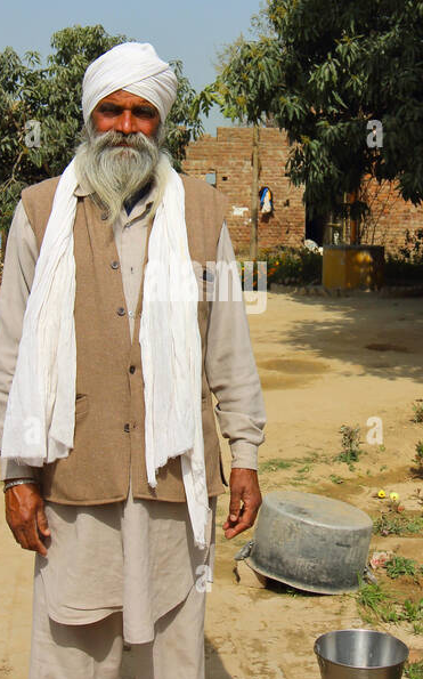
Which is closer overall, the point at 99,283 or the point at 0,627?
the point at 99,283

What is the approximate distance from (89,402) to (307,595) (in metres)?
2.76

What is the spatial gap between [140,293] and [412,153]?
10.1 metres

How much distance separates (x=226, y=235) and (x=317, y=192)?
12836mm

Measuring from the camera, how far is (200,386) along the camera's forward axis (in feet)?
9.30

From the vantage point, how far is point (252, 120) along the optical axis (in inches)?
666

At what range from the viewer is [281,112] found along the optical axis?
15481 mm

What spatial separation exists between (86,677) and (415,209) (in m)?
19.7

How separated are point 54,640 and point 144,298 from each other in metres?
0.93

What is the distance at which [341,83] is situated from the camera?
14860 mm

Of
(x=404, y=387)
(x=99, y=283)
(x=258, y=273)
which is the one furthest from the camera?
(x=258, y=273)

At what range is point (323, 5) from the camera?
48.3 ft

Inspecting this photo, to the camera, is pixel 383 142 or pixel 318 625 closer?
pixel 318 625

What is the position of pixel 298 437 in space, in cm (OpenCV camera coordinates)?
(68, 77, 847)

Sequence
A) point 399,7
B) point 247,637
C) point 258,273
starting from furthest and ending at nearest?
1. point 258,273
2. point 399,7
3. point 247,637

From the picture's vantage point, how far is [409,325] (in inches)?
567

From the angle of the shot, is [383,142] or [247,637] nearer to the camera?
[247,637]

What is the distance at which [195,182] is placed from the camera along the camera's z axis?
3.08 metres

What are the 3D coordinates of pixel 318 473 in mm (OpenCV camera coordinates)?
(736, 915, 7433)

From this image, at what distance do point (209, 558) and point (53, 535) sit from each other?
17.2 inches

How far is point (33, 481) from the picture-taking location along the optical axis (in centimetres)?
281

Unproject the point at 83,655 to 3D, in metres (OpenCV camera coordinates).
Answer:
(-0.34, 0.83, 2.84)

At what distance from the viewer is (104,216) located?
2861 millimetres
